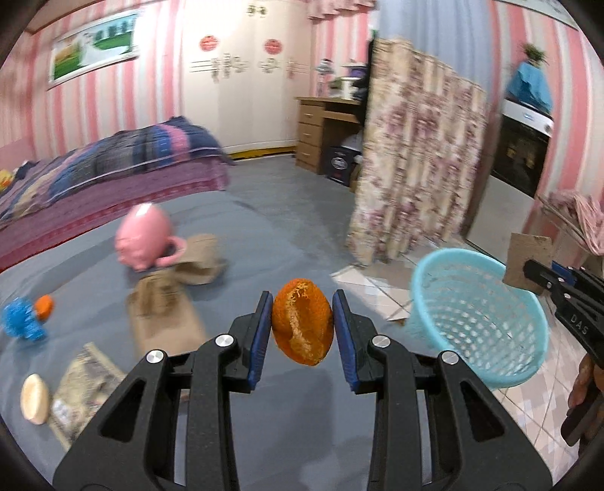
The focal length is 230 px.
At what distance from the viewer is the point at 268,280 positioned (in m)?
0.271

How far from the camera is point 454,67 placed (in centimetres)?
62.7

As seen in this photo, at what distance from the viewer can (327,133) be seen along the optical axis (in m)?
1.964

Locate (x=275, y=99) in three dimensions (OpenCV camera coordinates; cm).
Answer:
(-31.0, -166.2, 238.6)

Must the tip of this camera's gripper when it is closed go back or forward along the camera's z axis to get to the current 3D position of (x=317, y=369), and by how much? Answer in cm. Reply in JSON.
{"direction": "forward", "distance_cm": 5.5}

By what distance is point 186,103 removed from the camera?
1.872m

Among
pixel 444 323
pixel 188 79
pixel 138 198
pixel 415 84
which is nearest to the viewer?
pixel 444 323

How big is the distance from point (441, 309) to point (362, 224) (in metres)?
0.577

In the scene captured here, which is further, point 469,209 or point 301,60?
point 301,60

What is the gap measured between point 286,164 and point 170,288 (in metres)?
2.373

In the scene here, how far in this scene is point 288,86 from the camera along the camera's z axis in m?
2.372

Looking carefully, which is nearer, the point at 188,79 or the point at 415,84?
the point at 415,84

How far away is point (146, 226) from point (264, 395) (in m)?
0.248

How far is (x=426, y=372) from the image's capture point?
6.0 cm

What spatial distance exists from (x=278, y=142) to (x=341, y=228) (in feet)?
6.011

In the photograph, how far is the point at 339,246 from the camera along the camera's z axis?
47.98 inches

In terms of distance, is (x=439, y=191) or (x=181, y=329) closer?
(x=181, y=329)

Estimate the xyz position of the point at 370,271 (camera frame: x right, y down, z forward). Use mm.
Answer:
(322, 145, 1060)

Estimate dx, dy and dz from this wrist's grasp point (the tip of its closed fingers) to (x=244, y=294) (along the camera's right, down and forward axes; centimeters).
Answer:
(-6.3, 2.5, 12.0)

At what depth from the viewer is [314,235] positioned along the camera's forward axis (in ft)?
4.247

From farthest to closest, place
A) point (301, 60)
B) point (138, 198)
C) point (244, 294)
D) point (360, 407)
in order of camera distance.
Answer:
point (301, 60) > point (138, 198) > point (244, 294) > point (360, 407)

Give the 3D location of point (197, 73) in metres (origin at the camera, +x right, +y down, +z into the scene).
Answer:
(-1.063, -1.715, 1.759)

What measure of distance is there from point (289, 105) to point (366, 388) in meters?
2.990

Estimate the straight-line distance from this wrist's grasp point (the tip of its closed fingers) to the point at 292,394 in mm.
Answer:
100

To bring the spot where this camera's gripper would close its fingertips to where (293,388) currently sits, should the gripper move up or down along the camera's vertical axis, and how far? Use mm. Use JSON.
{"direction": "down", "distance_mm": 91}

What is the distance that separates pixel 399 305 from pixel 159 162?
126.7 cm

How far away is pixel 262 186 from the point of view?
186.6 centimetres
